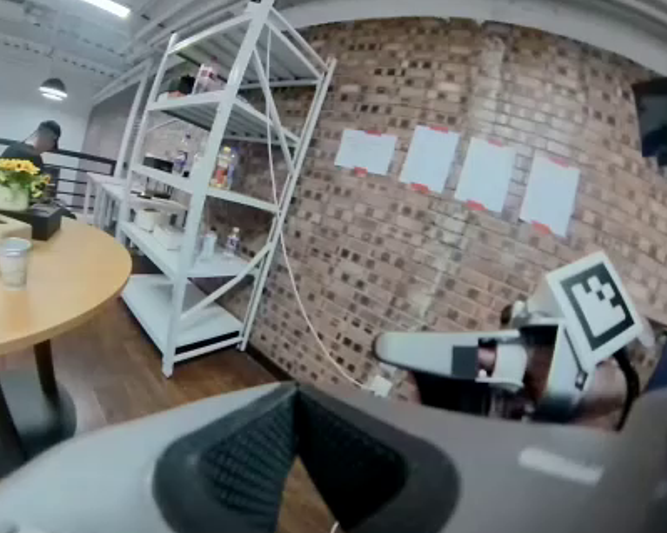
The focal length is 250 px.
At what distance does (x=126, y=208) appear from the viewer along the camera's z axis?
1283 mm

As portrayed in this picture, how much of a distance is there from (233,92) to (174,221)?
1.387 m

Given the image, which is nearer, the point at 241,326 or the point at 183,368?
the point at 183,368

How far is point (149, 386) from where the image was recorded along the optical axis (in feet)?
3.039

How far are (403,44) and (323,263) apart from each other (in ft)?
4.061

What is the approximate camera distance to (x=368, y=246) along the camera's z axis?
1.202 m

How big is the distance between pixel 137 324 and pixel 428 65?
2183 millimetres

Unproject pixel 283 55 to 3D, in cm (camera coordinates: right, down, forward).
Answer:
(-21.0, -107.5, 105.0)

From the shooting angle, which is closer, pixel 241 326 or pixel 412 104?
pixel 412 104

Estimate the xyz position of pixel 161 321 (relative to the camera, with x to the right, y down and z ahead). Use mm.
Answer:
(-930, 311, 1165)

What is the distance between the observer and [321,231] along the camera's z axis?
1303 mm

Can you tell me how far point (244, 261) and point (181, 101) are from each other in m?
0.972

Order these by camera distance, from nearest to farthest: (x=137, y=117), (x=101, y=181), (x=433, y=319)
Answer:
(x=433, y=319) → (x=101, y=181) → (x=137, y=117)

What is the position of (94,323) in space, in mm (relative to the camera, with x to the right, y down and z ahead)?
(-1397, 351, 1075)

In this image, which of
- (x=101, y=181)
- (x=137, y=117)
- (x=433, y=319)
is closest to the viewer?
(x=433, y=319)

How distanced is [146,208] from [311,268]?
4.015 ft

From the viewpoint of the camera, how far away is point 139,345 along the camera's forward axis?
112.7 cm

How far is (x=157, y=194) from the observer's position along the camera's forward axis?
1.779m

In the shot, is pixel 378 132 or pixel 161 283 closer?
pixel 378 132

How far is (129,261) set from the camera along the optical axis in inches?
24.19

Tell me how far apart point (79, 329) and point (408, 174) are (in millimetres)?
1920

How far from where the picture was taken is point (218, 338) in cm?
138.2

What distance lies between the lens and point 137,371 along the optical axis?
0.965 m
